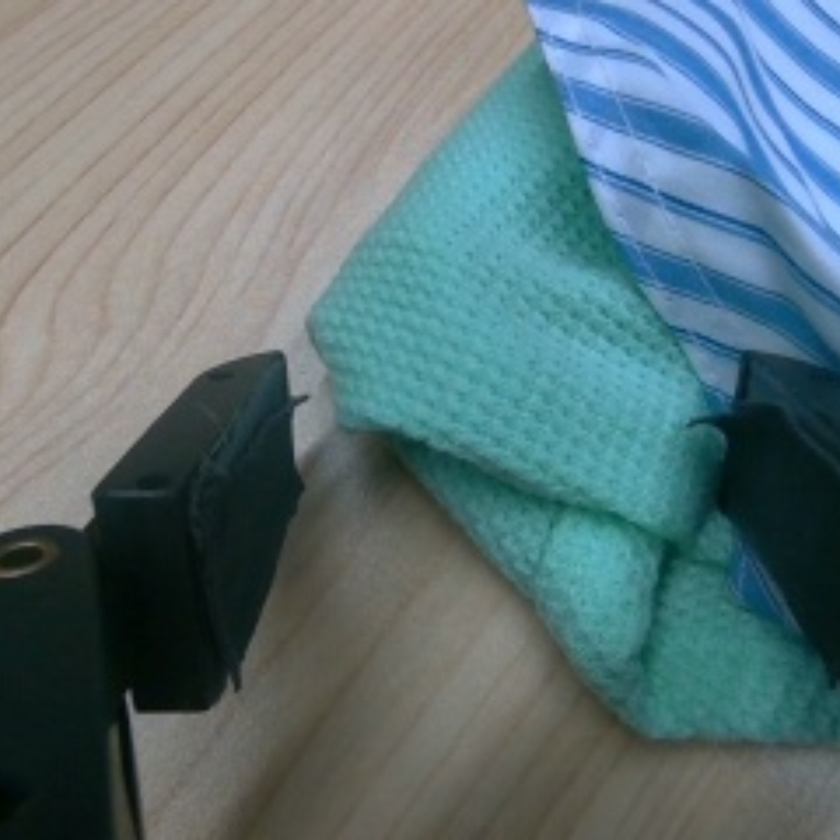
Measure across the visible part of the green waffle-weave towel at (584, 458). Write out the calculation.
Physical size ≈ 8.2 cm
Edges: (407, 191), (775, 745)
Size in the image = √((775 - 407)² + (745 - 191)²) = 665 px
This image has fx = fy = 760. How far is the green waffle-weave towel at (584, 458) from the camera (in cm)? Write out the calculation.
Depth = focal length × physical size / size in the image = 760 × 8.2 / 665 = 9.4 cm
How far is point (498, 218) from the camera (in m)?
0.094
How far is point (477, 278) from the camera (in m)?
0.090
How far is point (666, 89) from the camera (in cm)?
9.3
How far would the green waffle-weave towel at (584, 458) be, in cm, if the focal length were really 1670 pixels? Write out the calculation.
Depth = focal length × physical size / size in the image = 1670 × 8.2 / 665 = 20.6 cm
